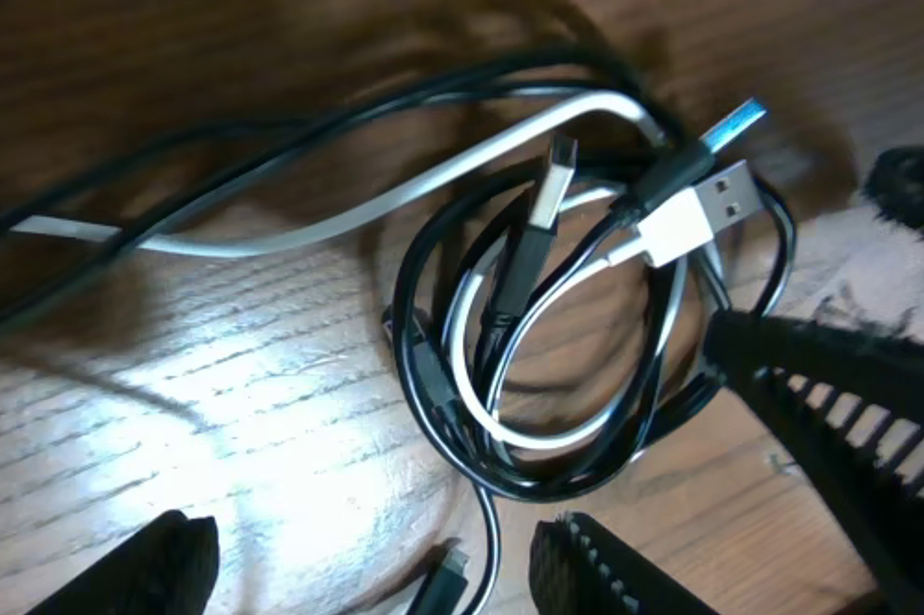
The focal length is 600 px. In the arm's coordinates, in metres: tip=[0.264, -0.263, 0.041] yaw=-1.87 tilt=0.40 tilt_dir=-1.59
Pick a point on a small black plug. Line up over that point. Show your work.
Small black plug: pixel (439, 593)
Going straight down, the gripper lands at: (290, 411)
Error right in the picture ≈ 0.041 m
Error up in the picture ≈ -0.065 m
Picture right, in the arm's axes = (cos(yaw), sin(yaw)) = (cos(-1.87), sin(-1.87)) = (-0.295, -0.956)
Picture up, in the arm's axes = (-sin(yaw), cos(yaw)) = (0.956, -0.295)
Move = error right * picture right + error up * picture up = 0.041 * (-0.295, -0.956) + (-0.065) * (0.956, -0.295) = (-0.074, -0.020) m
New position = tip + move = (0.264, -0.263) + (-0.074, -0.020) = (0.190, -0.283) m
Distance to move = sqrt((-0.074)^2 + (-0.020)^2) = 0.077 m
Already lined up (within 0.02 m)? 0.077 >= 0.02, so no
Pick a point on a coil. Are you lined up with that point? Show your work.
Coil: pixel (576, 317)
Going straight down, the gripper lands at: (290, 411)
Error right in the picture ≈ 0.079 m
Error up in the picture ≈ 0.014 m
Picture right, in the arm's axes = (cos(yaw), sin(yaw)) = (cos(-1.87), sin(-1.87)) = (-0.295, -0.956)
Picture up, in the arm's axes = (-sin(yaw), cos(yaw)) = (0.956, -0.295)
Move = error right * picture right + error up * picture up = 0.079 * (-0.295, -0.956) + 0.014 * (0.956, -0.295) = (-0.010, -0.080) m
New position = tip + move = (0.264, -0.263) + (-0.010, -0.080) = (0.254, -0.343) m
Distance to move = sqrt((-0.010)^2 + (-0.080)^2) = 0.081 m
Lined up (within 0.02 m)? 0.081 >= 0.02, so no
